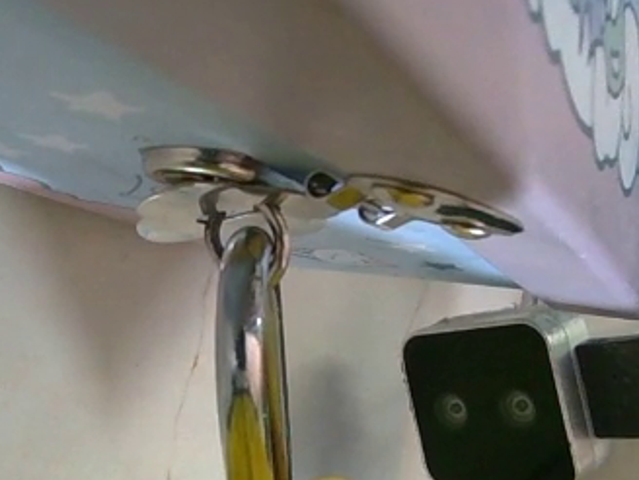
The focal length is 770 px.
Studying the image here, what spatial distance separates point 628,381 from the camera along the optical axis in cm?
17.7

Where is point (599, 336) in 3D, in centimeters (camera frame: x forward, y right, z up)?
(19.0, 6.8, -2.3)

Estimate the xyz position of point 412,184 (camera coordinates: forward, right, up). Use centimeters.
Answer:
(7.2, 0.8, 0.5)

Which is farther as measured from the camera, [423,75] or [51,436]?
[51,436]

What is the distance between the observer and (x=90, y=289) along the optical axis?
0.127 m

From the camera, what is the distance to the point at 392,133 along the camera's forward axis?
0.197 feet

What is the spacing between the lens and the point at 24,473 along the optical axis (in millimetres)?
117

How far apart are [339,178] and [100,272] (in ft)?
0.226

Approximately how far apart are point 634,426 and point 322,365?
7.8 cm

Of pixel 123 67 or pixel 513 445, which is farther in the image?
pixel 513 445

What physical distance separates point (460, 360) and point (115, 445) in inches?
3.58

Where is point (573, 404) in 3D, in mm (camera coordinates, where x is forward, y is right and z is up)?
(180, 58, -38)

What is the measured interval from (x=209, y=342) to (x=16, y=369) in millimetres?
53

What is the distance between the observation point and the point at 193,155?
0.232 feet

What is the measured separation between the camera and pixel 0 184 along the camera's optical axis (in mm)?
107

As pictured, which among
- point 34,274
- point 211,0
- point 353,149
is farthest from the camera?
point 34,274

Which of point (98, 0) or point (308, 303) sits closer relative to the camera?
point (98, 0)

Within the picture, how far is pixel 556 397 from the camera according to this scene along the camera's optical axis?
17.8cm

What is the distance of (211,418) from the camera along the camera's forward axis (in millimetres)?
164

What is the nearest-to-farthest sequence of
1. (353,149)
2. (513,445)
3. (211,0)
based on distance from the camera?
(211,0) < (353,149) < (513,445)

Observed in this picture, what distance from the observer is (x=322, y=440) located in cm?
21.8

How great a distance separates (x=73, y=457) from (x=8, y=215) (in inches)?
1.73
